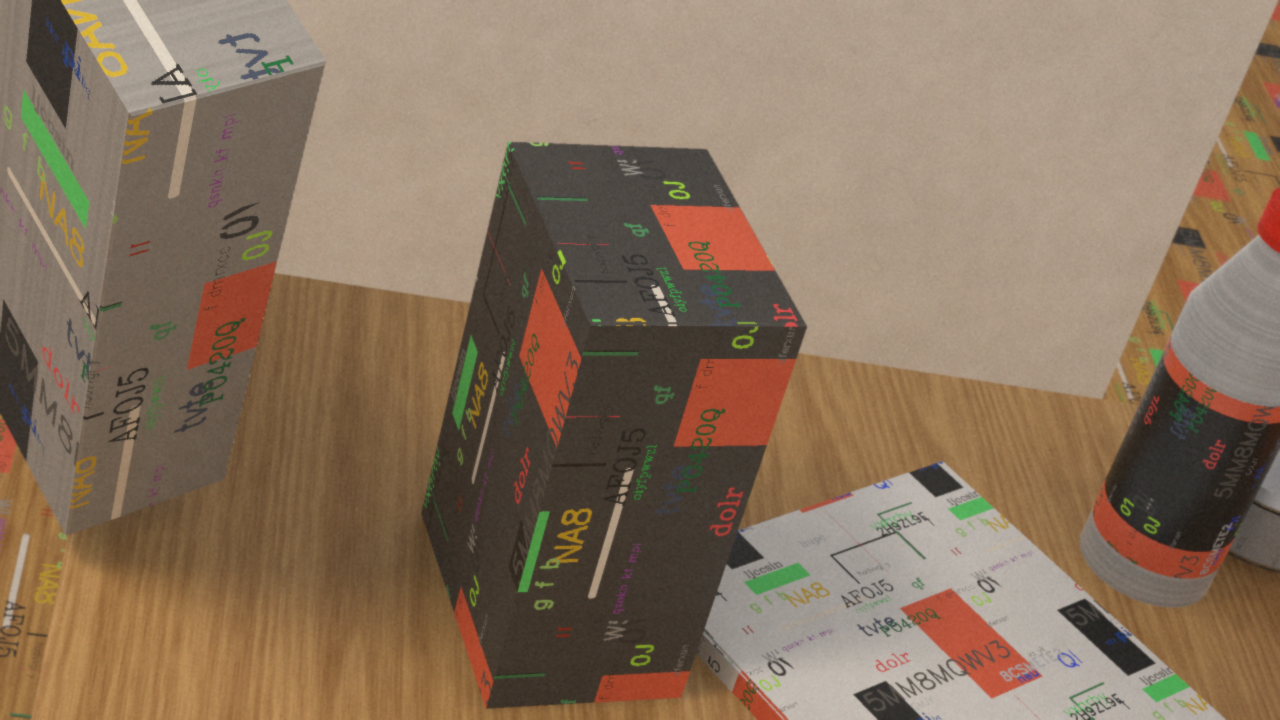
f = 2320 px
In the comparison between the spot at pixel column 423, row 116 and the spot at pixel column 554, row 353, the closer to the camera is the spot at pixel column 554, row 353.
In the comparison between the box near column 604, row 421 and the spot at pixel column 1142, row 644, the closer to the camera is the box near column 604, row 421.
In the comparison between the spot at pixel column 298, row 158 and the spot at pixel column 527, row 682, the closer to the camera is the spot at pixel column 298, row 158.
